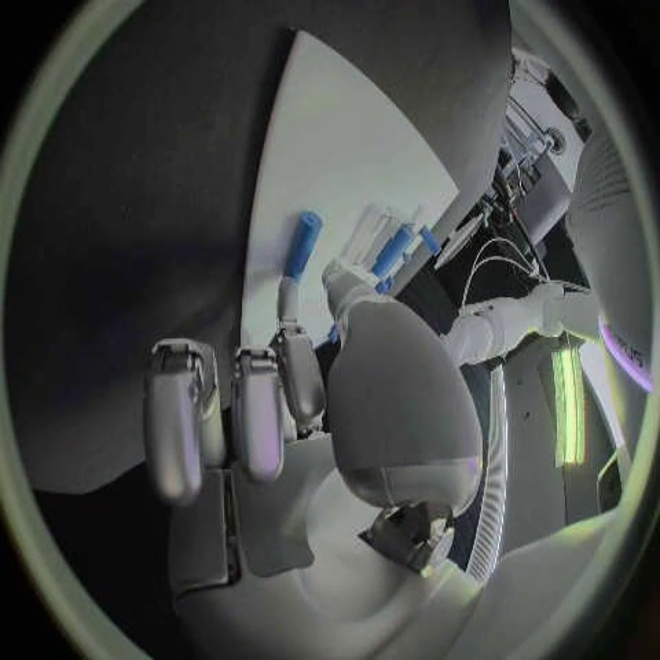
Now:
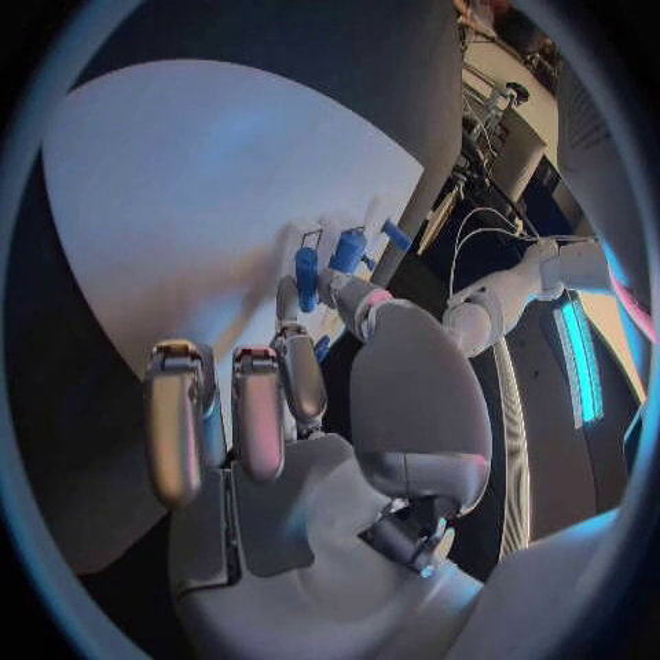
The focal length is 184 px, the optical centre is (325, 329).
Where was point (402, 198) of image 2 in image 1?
[438, 210]
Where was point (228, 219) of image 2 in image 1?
[348, 184]
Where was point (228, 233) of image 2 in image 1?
[344, 193]
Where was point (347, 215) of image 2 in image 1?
[402, 211]
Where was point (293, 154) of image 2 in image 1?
[391, 159]
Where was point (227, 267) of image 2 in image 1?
[332, 216]
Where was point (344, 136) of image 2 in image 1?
[418, 156]
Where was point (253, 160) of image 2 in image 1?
[373, 154]
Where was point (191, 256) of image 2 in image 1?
[321, 197]
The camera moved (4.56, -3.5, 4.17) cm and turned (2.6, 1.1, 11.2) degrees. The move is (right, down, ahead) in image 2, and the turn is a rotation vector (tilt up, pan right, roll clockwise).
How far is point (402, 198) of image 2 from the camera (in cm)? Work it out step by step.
Match in image 1: (438, 210)
Lens distortion: too large to triangulate
Depth ≈ 24.0 cm
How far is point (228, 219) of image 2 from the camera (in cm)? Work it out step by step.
Match in image 1: (348, 184)
Lens distortion: too large to triangulate
Depth ≈ 7.7 cm
